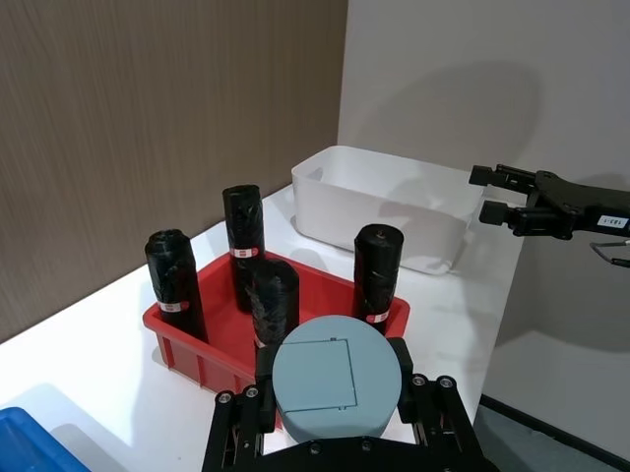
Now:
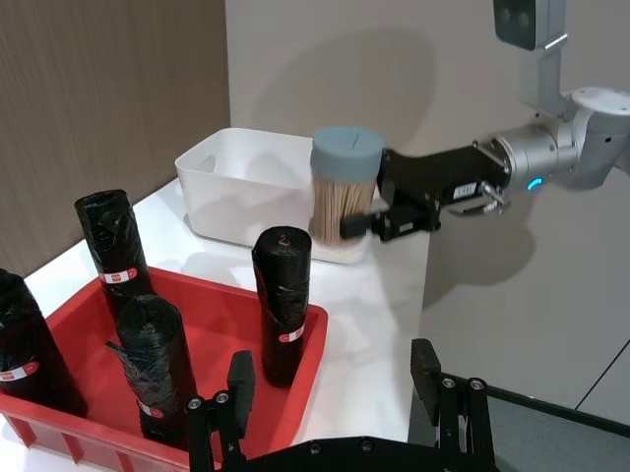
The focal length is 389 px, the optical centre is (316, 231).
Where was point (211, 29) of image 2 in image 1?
[330, 60]
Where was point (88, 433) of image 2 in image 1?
[217, 357]
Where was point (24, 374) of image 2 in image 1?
[179, 308]
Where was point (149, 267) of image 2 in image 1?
[265, 251]
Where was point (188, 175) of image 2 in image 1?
[301, 181]
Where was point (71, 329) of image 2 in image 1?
[208, 287]
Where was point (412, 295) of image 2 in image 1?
[493, 309]
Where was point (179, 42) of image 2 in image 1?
[303, 71]
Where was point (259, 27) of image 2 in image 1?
[372, 58]
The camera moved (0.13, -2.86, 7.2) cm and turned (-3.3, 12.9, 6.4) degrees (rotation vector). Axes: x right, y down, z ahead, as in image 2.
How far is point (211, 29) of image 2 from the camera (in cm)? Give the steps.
Same point in image 1: (330, 60)
Lens distortion: small
Corrected for the turn = (330, 60) rotated by (3.3, -12.9, -6.4) degrees = (219, 33)
Shift in x = 219 - 211 = 8 px, too small to triangulate
Depth: about 79.5 cm
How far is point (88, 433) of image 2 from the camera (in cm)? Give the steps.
Same point in image 1: (217, 357)
Lens distortion: small
Corrected for the turn = (217, 357) rotated by (3.3, -12.9, -6.4) degrees = (134, 358)
Shift in y = 358 - 433 = -75 px
Pixels from centre = 358 - 231 = 127 px
Depth = (focal length * move down - pixels from centre * move ahead) / shift = (389 * (-2.86) - 127 * 7.2) / (-75) = (-1112.54 - 914.4) / (-75) = -2026.94 / (-75) = 27.0 cm
